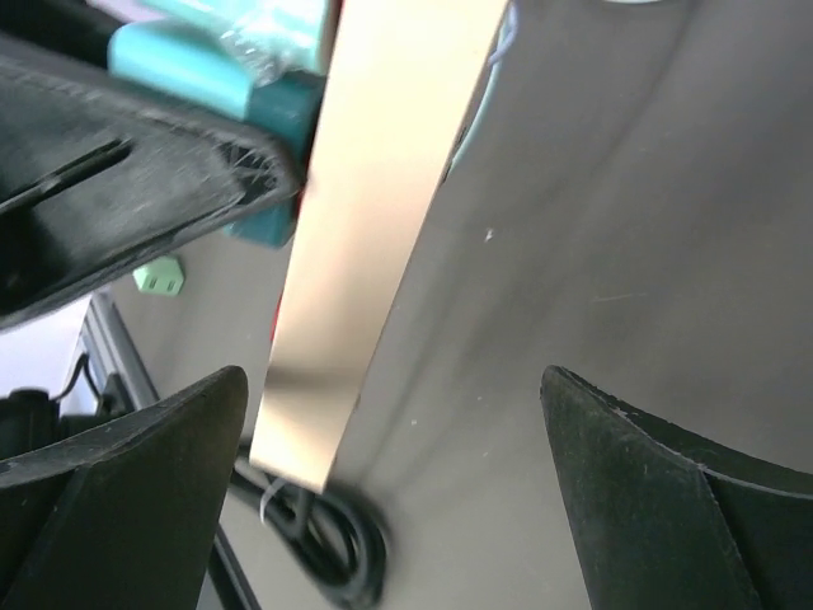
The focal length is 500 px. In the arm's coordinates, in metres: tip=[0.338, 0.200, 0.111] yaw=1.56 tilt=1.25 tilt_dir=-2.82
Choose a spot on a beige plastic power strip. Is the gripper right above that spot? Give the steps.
Beige plastic power strip: pixel (408, 56)
Going straight down, the gripper lands at: (393, 376)
Gap right in the image: about 0.053 m
Gap up in the image: about 0.050 m
Image right, in the arm's axes = (cos(yaw), sin(yaw)) = (cos(1.56), sin(1.56)) = (0.011, 1.000)
Image up, in the arm's axes = (-sin(yaw), cos(yaw)) = (-1.000, 0.011)
Move = gap right * image right + gap up * image up = 0.053 * (0.011, 1.000) + 0.050 * (-1.000, 0.011) = (-0.049, 0.054) m
Target = tip + move = (0.338, 0.200) + (-0.049, 0.054) = (0.289, 0.254) m
Distance to move = sqrt((-0.049)^2 + 0.054^2) = 0.073 m
Lined up (within 0.02 m)? 0.073 >= 0.02, so no
